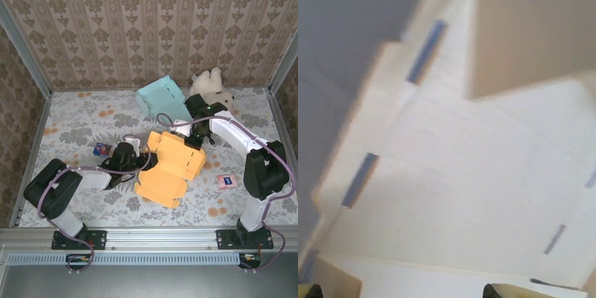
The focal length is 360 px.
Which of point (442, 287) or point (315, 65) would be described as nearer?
point (315, 65)

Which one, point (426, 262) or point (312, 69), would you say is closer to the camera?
point (312, 69)

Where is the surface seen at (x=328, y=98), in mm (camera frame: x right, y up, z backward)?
(-23, 10, -69)

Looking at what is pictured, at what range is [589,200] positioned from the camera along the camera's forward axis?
0.801ft

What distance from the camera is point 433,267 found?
178mm

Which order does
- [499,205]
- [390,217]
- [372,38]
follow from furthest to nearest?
[499,205] > [390,217] > [372,38]

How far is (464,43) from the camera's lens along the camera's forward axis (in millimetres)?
118

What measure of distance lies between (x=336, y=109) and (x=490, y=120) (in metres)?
0.107

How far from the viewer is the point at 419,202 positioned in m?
0.159

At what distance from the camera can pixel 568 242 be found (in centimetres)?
24.5

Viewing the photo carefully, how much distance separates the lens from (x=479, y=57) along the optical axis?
0.358 feet

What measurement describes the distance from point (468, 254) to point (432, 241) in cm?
2.9

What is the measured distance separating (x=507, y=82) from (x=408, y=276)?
0.351 ft

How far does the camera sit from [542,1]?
0.313 feet

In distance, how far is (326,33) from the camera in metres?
0.074

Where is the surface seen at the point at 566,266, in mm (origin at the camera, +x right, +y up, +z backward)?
(78, -78, -248)

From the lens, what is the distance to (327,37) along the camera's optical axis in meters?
0.073

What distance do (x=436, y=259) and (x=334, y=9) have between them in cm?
13.3

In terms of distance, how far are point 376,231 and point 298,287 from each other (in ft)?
0.224

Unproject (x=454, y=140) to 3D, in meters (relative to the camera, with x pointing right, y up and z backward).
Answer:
(0.003, 0.004, -0.159)

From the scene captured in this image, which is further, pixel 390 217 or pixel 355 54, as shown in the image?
pixel 390 217

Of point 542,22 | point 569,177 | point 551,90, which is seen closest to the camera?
point 542,22

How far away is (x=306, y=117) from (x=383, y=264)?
10.4 cm
